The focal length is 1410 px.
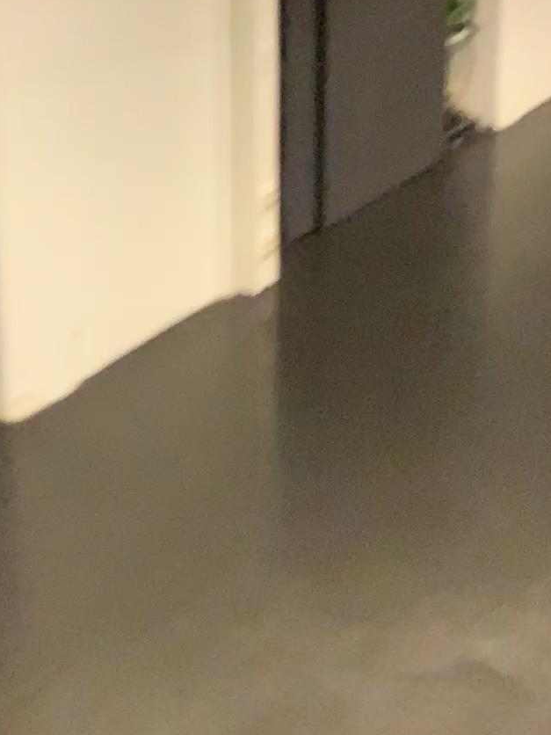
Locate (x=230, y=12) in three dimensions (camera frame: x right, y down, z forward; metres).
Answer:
(-0.13, -1.00, 3.92)

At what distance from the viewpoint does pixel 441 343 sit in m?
3.90

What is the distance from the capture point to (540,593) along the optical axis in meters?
2.78

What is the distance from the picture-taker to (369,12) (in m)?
4.77

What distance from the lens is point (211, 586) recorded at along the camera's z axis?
278 cm

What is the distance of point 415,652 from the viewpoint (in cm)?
259

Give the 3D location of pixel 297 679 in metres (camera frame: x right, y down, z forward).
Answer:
(0.04, 0.54, 2.50)

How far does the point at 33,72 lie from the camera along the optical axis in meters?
3.19

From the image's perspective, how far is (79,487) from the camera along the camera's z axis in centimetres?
313

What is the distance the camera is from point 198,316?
4.11 meters

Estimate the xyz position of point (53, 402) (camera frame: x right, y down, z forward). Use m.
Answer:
(-0.55, 0.09, 3.52)

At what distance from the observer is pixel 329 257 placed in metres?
4.53
